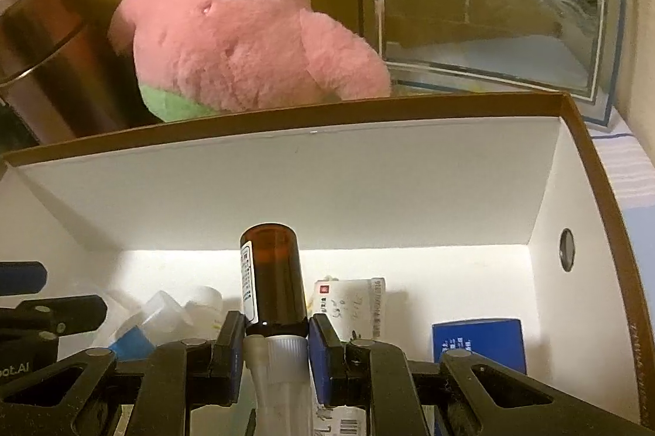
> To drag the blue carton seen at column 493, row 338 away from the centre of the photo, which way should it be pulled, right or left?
right
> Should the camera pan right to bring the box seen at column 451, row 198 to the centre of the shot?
yes
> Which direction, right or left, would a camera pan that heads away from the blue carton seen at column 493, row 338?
left
